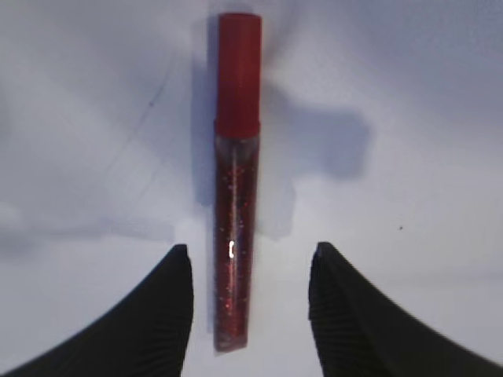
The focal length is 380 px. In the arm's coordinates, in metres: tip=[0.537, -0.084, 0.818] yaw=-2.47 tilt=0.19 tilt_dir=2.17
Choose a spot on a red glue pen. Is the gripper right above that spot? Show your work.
Red glue pen: pixel (240, 29)
Spot straight below the gripper: (249, 228)
Gap right in the picture: about -0.002 m
Gap up in the picture: about 0.063 m
Picture right, in the arm's axes = (cos(yaw), sin(yaw)) = (cos(-2.47), sin(-2.47)) = (-0.783, -0.622)
Picture up, in the arm's axes = (-sin(yaw), cos(yaw)) = (0.622, -0.783)
Move = gap right * picture right + gap up * picture up = -0.002 * (-0.783, -0.622) + 0.063 * (0.622, -0.783) = (0.041, -0.048) m
Goal = tip + move = (0.537, -0.084) + (0.041, -0.048) = (0.578, -0.132) m
Length of the move = sqrt(0.041^2 + (-0.048)^2) = 0.063 m
Lined up (within 0.02 m)? 0.063 >= 0.02, so no
